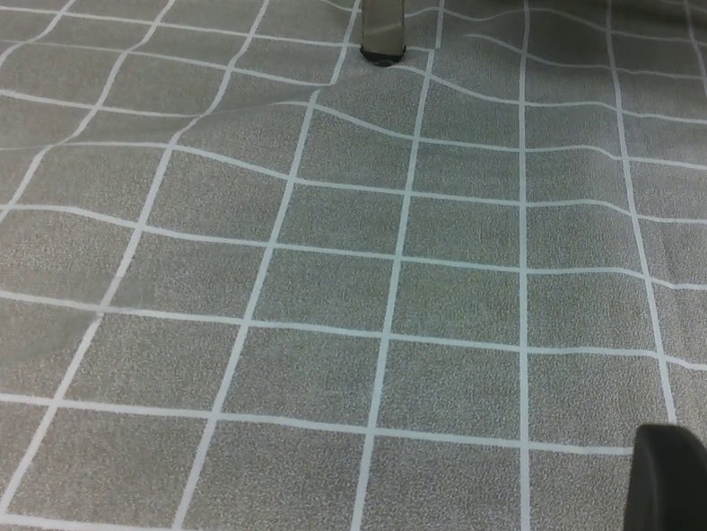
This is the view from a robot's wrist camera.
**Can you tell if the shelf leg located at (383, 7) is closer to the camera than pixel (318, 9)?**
Yes.

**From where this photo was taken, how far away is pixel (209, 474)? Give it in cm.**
Maybe 23.9 centimetres.

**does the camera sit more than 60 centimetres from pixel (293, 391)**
No.

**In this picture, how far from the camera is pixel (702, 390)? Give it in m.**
About 0.259 metres from the camera.

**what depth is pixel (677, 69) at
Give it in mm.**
It's roughly 410 millimetres from the lens.

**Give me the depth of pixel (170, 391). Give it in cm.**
Somewhere near 26.1 centimetres.

